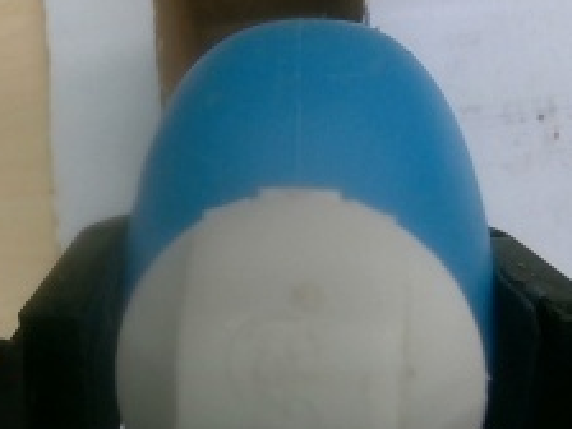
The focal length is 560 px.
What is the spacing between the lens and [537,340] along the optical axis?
77 mm

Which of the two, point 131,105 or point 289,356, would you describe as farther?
point 131,105

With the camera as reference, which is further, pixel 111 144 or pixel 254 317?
pixel 111 144

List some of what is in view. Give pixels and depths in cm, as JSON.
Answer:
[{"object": "bottle", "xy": [305, 251], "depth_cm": 6.6}]

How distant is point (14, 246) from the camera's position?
0.446 m

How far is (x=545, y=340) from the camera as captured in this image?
7.7cm

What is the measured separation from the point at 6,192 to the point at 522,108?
0.412 meters

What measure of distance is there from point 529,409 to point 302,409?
38mm

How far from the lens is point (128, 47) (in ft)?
1.447

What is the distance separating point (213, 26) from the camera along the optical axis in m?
0.411

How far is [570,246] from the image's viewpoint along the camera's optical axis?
1.379 ft

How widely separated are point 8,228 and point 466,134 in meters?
0.372

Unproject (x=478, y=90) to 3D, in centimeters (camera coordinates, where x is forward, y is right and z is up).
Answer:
(42.6, 14.0, 9.1)

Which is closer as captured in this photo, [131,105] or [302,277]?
[302,277]

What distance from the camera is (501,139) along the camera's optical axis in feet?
1.392

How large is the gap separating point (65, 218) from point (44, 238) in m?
0.028

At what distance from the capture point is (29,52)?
0.451 m

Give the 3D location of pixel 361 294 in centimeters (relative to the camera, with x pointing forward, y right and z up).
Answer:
(6.3, 0.8, -0.9)
